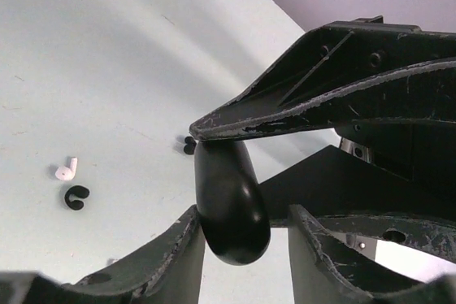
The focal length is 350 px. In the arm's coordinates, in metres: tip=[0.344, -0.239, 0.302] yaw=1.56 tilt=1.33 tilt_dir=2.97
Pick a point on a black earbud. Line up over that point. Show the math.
Black earbud: at (78, 191)
Where the gripper would land: (99, 277)
Error right in the picture ≈ -0.039 m
Error up in the picture ≈ 0.089 m
Picture right, in the arm's axes = (cos(yaw), sin(yaw)) = (cos(1.56), sin(1.56)) = (0.011, 1.000)
Picture up, in the arm's axes = (-sin(yaw), cos(yaw)) = (-1.000, 0.011)
Move = error right × picture right + error up × picture up = -0.039 × (0.011, 1.000) + 0.089 × (-1.000, 0.011) = (-0.089, -0.038) m
Goal = tip + move = (0.344, -0.239) + (-0.089, -0.038) = (0.255, -0.277) m
Distance to move = √((-0.089)² + (-0.038)²) = 0.097 m
Lined up before the move (within 0.02 m)? 0.097 ≥ 0.02, so no
